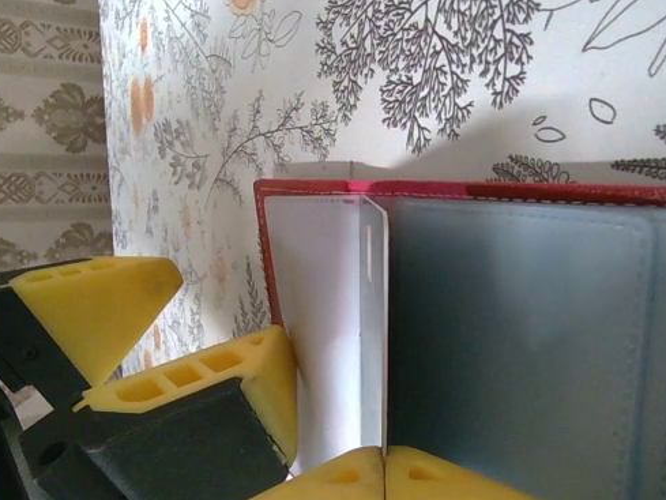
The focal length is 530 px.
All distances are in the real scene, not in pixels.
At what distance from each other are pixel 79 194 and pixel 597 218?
23.61 inches

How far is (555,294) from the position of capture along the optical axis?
0.253ft

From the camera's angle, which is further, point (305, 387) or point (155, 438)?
point (305, 387)

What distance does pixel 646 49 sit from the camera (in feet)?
0.243

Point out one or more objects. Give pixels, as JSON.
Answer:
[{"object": "thin credit card", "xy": [371, 333]}]

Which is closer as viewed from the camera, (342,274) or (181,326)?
(342,274)

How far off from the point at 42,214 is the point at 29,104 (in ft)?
0.357

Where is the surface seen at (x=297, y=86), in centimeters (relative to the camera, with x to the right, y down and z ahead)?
(-1.1, -5.1, 17.1)

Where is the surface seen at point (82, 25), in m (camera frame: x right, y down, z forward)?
(-0.248, -0.223, 0.554)

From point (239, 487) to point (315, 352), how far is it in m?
0.041

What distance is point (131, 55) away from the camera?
39.0 cm

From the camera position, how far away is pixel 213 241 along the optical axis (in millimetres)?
260

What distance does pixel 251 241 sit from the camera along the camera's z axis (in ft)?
0.710

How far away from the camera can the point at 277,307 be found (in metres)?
0.179

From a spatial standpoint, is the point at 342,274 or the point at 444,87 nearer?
the point at 444,87

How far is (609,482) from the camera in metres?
0.071

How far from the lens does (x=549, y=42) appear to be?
0.089 meters

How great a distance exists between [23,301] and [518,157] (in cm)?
19.1
